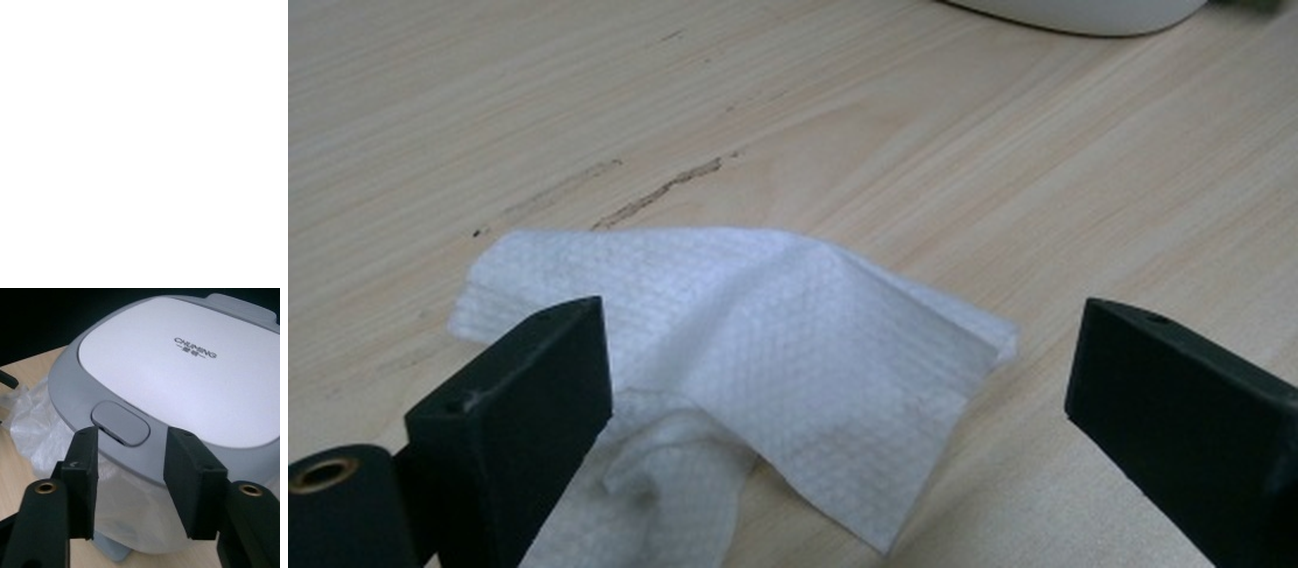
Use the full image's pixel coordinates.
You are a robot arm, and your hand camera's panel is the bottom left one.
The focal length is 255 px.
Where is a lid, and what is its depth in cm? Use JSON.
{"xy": [199, 375], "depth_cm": 18.6}
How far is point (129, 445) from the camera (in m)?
0.156
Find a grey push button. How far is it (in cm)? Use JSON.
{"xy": [120, 423], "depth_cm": 16.4}
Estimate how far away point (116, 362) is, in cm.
19.6
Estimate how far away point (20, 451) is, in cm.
19.1
